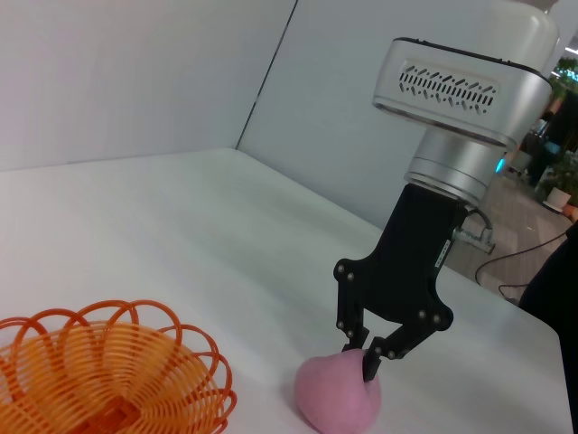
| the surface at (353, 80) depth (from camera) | 81.8 centimeters |
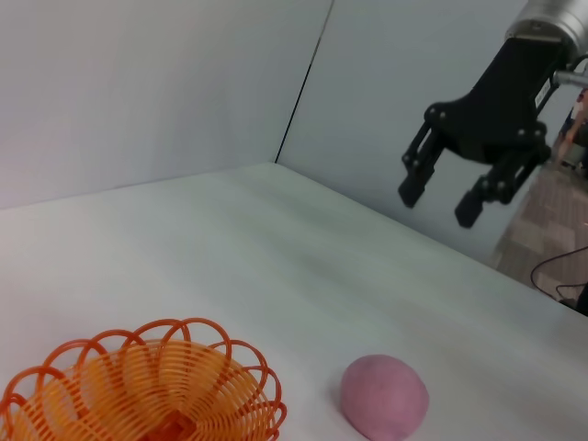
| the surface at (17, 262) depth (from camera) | 44.7 centimeters |
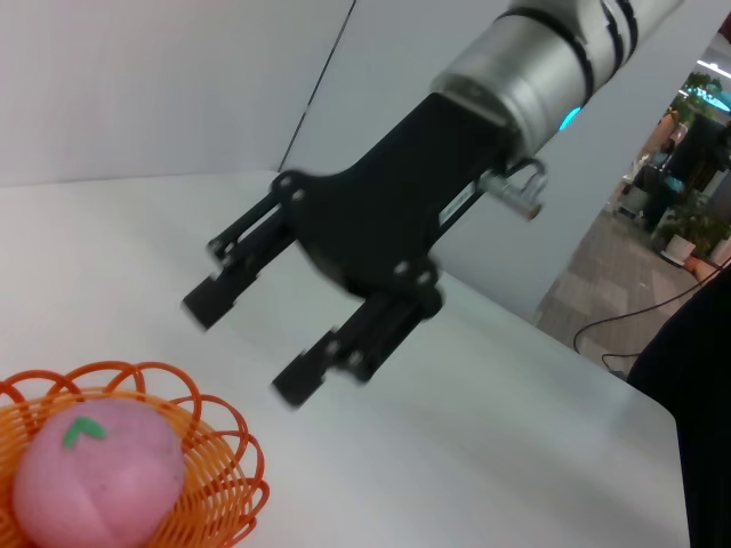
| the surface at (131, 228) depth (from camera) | 57.0 centimeters |
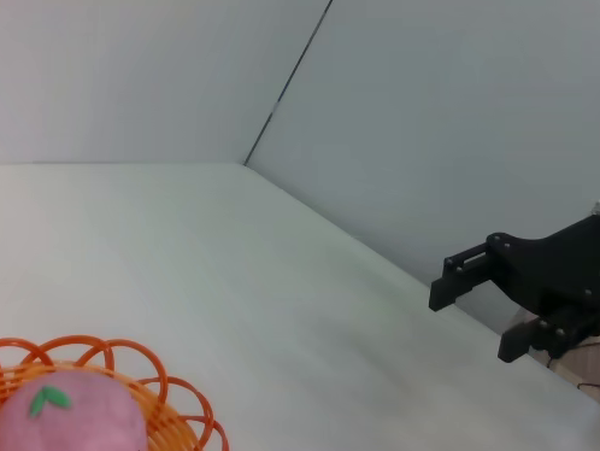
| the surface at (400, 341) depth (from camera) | 66.8 centimeters |
